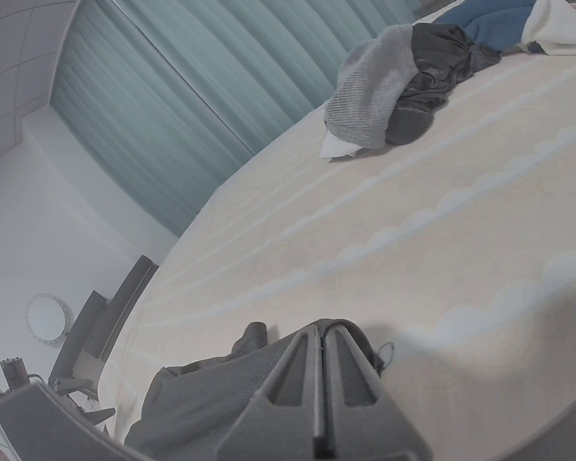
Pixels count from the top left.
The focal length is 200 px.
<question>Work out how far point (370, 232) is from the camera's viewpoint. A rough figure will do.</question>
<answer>Roughly 15 centimeters from the viewpoint.</answer>
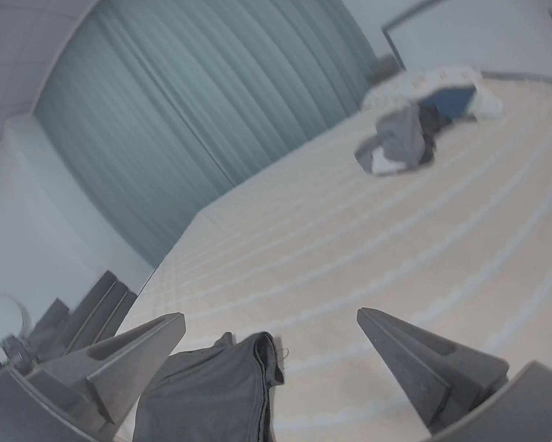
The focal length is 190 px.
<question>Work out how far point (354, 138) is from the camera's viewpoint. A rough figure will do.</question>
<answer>Roughly 78 centimeters from the viewpoint.</answer>
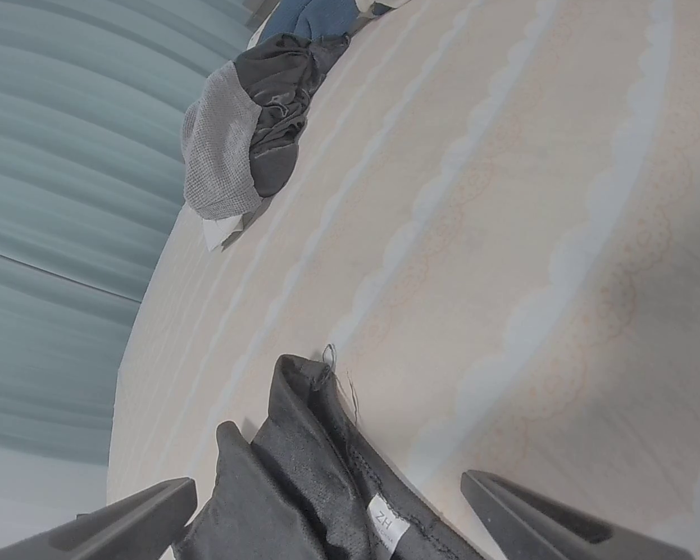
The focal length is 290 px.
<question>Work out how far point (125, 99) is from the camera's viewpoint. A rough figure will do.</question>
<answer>Roughly 100 centimeters from the viewpoint.</answer>
